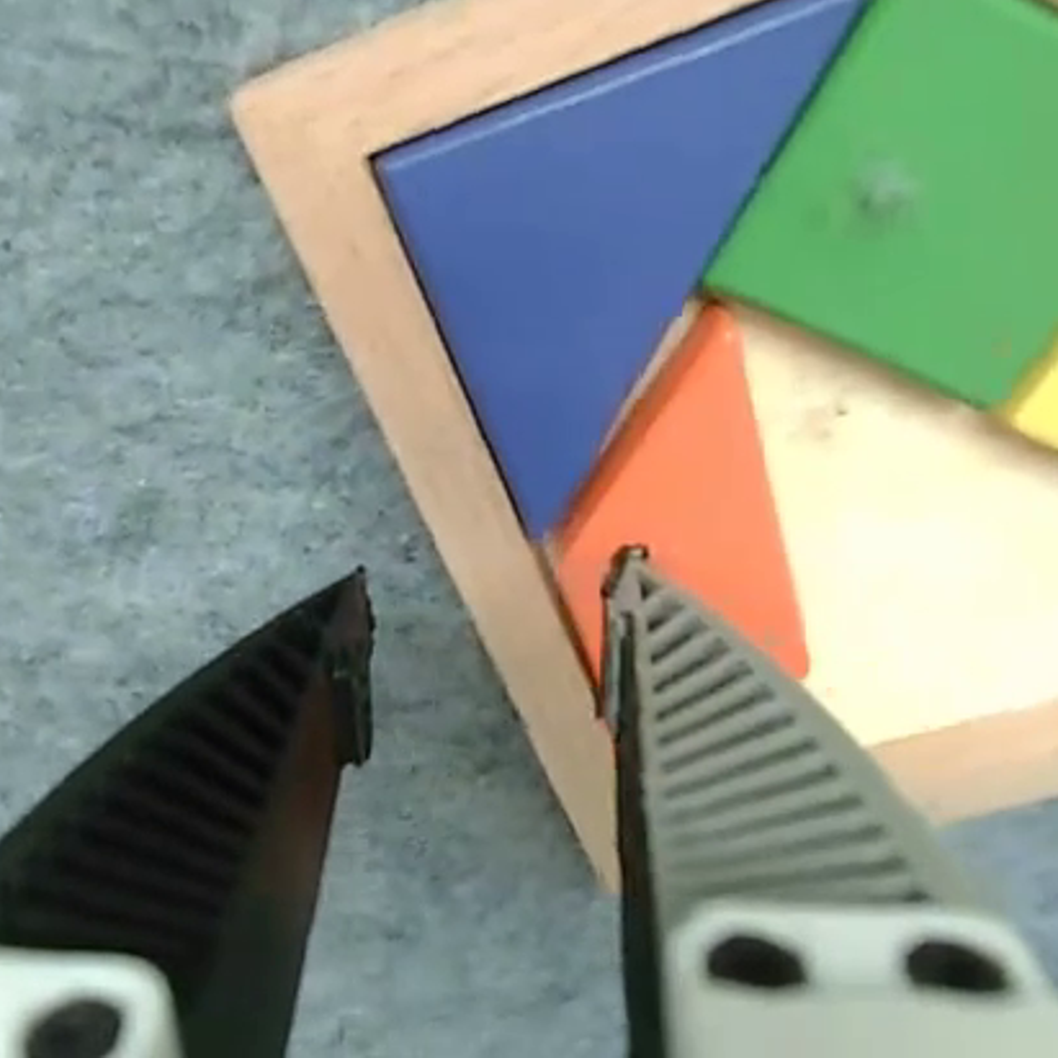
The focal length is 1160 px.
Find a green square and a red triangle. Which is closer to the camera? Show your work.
Green square: pixel (982, 155), depth ~ 10.6 cm
Red triangle: pixel (678, 490), depth ~ 12.7 cm
Comparison: 10.6 < 12.7
Closer: green square
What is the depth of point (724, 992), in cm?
7.2
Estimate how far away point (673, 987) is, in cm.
7.2
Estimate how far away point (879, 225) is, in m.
0.110
